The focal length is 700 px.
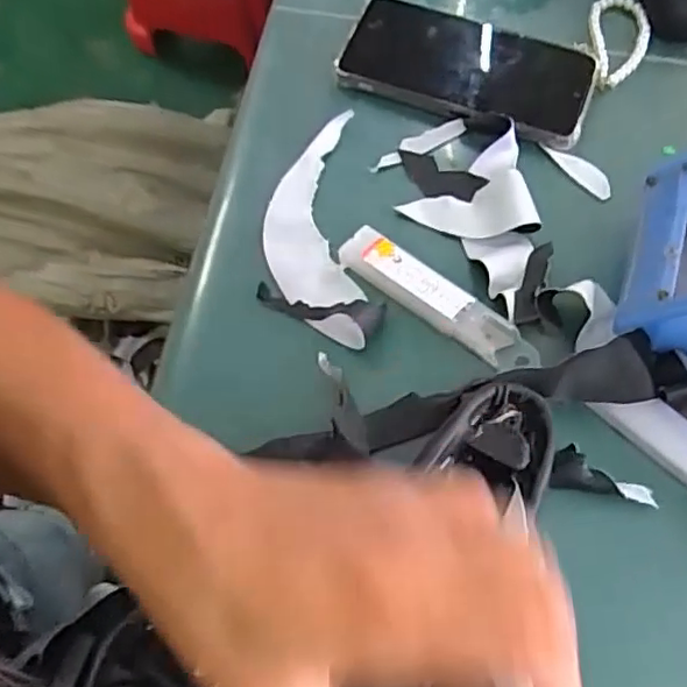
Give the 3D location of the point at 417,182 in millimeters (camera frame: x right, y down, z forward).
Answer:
(49, -100, 438)

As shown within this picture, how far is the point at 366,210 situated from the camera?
1.395 ft

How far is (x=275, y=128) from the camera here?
462 millimetres

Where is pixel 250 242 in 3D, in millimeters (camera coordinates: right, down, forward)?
(-50, -58, 423)

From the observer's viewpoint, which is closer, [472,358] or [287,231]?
[472,358]

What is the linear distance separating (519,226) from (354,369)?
0.421 ft

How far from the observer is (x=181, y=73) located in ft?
5.686

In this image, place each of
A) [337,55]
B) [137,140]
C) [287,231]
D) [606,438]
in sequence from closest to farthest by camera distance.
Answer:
[606,438] → [287,231] → [337,55] → [137,140]

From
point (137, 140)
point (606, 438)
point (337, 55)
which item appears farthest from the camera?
point (137, 140)

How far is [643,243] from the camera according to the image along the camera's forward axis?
377 mm

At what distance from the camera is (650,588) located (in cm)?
31.4

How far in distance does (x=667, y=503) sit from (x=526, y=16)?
38.0cm

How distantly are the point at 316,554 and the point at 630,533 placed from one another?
0.200 metres

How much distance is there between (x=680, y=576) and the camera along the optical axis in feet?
1.024

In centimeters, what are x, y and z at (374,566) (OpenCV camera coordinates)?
(1.0, 6.2, 19.2)

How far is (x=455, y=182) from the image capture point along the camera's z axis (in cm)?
43.2

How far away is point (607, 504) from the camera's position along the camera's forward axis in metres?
0.327

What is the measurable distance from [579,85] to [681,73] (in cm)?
9.9

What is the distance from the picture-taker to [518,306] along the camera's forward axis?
390mm

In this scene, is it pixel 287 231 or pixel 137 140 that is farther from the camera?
pixel 137 140

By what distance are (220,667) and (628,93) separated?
462mm

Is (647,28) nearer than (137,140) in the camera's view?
Yes

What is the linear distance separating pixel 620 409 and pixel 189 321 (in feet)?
0.787
